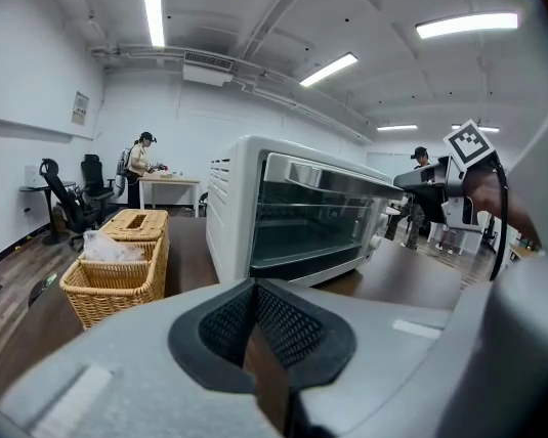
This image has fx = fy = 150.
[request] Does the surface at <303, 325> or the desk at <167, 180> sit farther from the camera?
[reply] desk at <167, 180>
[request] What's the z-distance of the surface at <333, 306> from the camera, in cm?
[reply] 7.7
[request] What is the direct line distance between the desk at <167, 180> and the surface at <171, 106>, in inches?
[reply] 68.9
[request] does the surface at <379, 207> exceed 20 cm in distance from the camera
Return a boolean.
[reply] true
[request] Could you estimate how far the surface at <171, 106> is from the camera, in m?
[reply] 2.281
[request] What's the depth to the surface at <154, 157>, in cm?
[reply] 244.4
